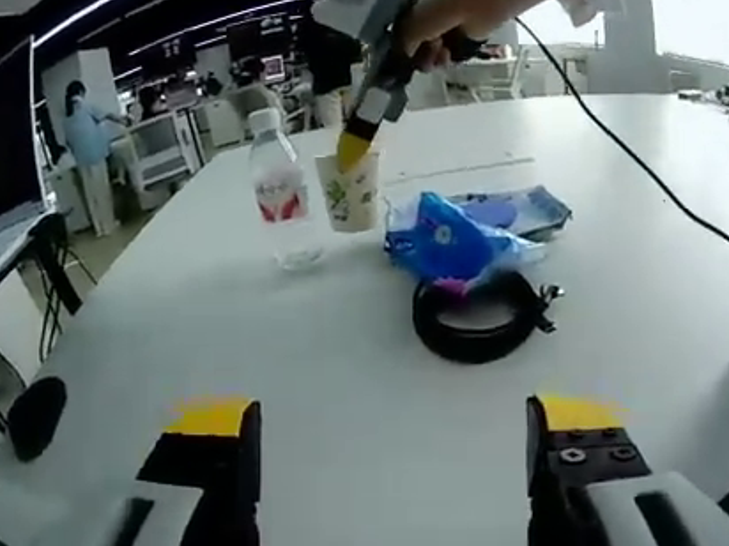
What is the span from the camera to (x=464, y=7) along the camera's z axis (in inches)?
8.75

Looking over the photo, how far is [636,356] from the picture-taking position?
0.220 metres

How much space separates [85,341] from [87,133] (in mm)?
3371

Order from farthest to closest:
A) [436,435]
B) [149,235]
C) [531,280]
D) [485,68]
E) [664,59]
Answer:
1. [485,68]
2. [664,59]
3. [149,235]
4. [531,280]
5. [436,435]

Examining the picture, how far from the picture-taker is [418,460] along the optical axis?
206 mm

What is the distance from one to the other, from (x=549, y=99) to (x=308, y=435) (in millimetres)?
1221

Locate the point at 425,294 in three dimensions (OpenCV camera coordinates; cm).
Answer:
(5.2, 1.8, 31.6)

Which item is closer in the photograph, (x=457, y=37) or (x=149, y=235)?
(x=457, y=37)

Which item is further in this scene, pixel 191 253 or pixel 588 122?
pixel 588 122

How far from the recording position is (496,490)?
0.580 ft

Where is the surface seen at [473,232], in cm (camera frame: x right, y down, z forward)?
(9.7, -3.6, 32.3)

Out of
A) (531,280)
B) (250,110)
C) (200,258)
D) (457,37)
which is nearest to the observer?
(457,37)

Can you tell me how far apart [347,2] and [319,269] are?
27.1 cm

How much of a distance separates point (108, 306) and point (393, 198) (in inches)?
17.20

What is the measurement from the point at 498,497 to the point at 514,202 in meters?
0.362

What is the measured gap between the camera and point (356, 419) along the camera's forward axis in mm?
240

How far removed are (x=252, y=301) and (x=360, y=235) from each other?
156 millimetres

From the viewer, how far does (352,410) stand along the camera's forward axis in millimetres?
247

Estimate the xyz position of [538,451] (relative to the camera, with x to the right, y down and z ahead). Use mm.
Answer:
(44, 48, 83)

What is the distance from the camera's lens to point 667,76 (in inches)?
59.73

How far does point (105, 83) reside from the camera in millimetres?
3829

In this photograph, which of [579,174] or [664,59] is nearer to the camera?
[579,174]

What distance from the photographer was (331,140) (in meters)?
0.934
